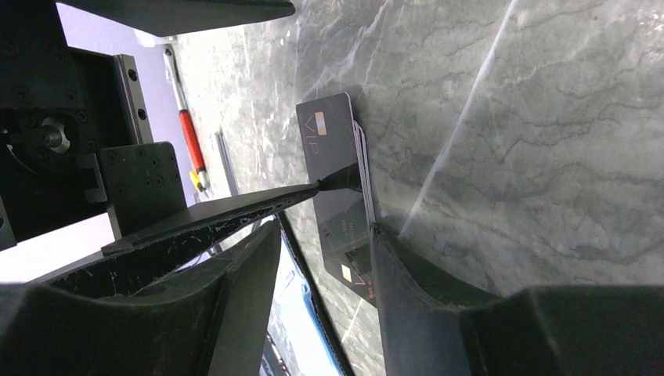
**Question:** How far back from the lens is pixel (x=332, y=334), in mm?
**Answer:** 232

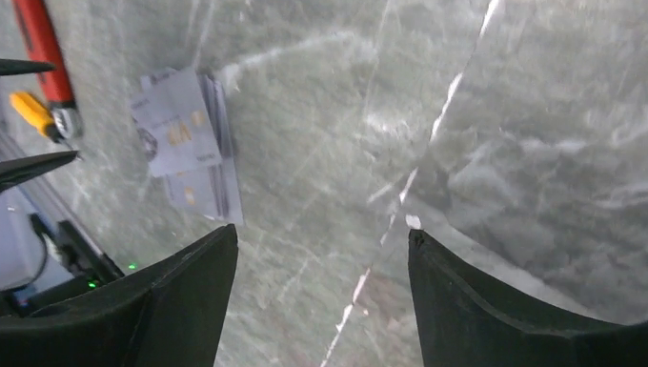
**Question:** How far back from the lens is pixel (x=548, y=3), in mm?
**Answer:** 116

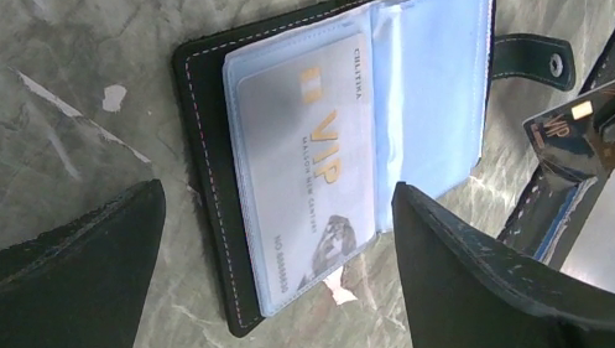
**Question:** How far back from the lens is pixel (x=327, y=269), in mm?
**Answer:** 205

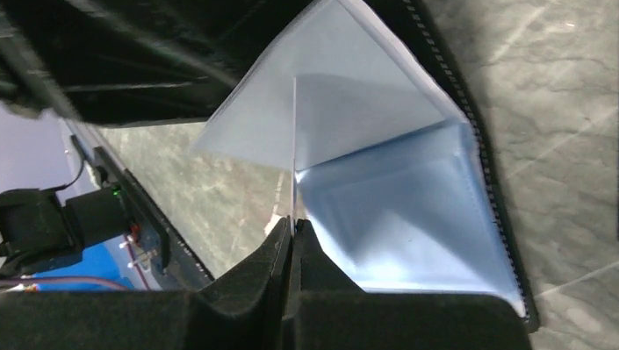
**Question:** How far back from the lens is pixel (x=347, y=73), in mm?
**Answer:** 129

